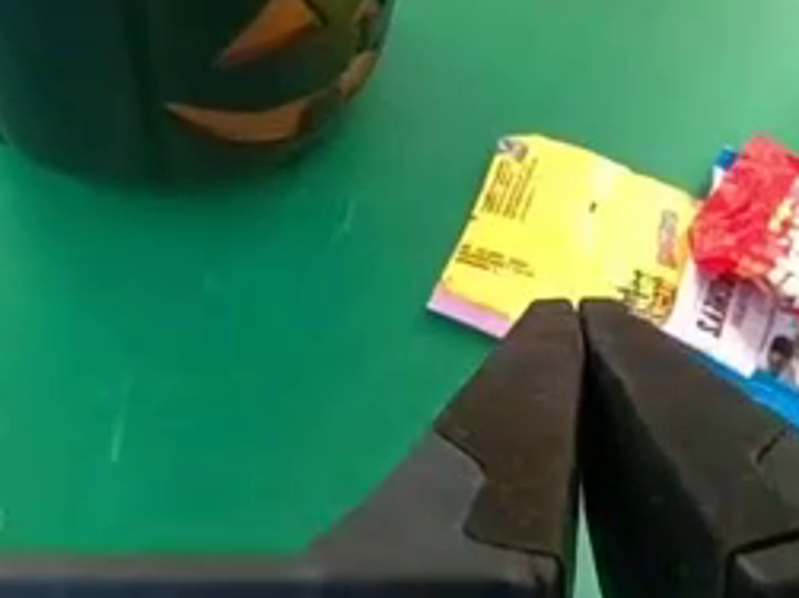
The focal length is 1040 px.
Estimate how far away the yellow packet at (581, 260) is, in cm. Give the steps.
Physical size ≈ 7.1 cm
Endpoints: (471, 213), (673, 300)
Apparent size = sqrt((673 - 471)^2 + (300 - 213)^2) = 220 px
Distance from the camera = focal length * physical size / apparent size = 1040 * 7.1 / 220 = 33.6 cm
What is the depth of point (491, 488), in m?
0.065
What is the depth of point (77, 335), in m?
0.301
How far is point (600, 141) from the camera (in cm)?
37.3
